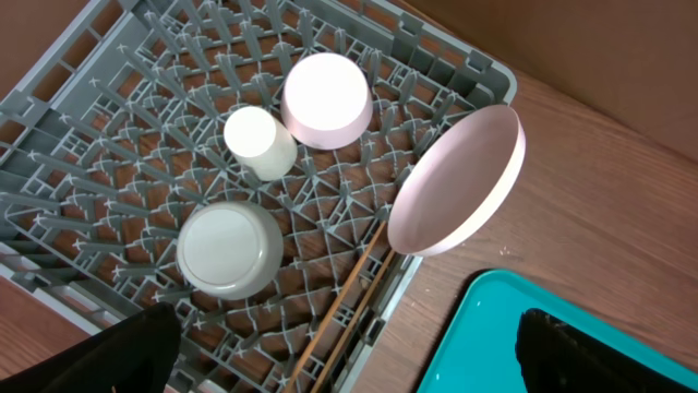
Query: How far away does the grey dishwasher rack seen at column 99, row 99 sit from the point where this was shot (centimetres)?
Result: Around 48.3 centimetres
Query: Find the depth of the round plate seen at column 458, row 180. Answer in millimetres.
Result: Around 393 millimetres
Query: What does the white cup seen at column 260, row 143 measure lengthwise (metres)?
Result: Around 0.099 metres
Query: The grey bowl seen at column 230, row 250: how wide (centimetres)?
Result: Around 11.2 centimetres
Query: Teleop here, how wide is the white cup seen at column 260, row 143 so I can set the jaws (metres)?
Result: Around 0.062 metres
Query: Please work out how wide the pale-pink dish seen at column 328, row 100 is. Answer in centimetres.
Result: Around 10.5 centimetres
